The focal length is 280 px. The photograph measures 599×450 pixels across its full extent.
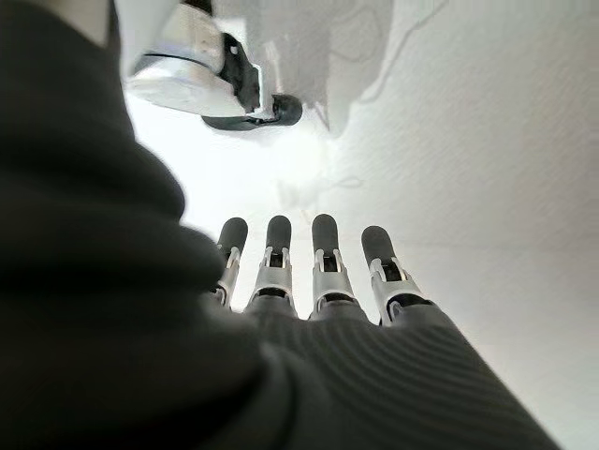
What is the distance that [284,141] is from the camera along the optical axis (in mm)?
507
